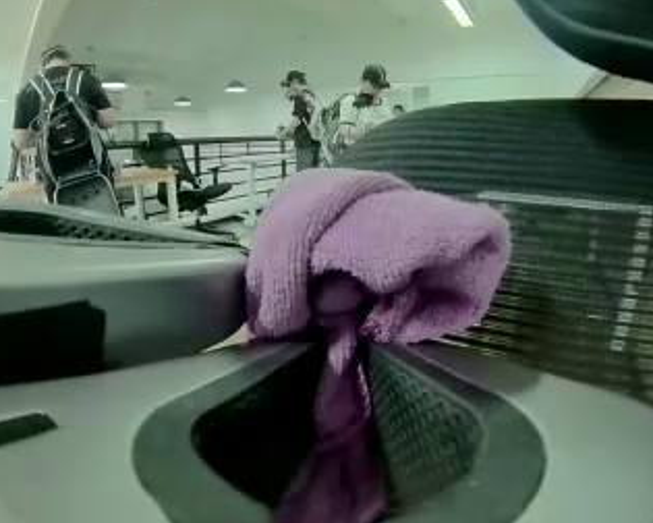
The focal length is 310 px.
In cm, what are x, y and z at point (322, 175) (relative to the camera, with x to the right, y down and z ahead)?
(-0.2, -2.8, 9.9)

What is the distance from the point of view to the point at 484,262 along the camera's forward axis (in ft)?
0.31

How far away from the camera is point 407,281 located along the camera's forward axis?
95mm

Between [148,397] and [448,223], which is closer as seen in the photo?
[148,397]

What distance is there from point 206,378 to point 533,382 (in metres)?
0.08

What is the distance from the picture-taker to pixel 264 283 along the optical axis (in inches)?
3.94

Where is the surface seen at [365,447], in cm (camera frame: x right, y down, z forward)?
(1.4, 7.1, 11.5)

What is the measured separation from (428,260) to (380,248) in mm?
15

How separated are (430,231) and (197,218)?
3363 millimetres

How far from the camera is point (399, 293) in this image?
9.9 cm

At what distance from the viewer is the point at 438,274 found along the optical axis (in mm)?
96

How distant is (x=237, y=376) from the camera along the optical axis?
77mm

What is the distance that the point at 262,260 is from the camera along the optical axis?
0.10m

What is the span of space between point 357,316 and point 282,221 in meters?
0.04

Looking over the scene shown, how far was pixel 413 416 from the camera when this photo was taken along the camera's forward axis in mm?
84

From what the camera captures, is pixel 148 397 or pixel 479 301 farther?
pixel 479 301

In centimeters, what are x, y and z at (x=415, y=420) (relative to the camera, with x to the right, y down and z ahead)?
(2.4, 4.5, 8.4)

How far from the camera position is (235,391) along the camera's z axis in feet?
0.23

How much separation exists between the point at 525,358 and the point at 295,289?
0.11 metres

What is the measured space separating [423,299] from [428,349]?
0.64 inches
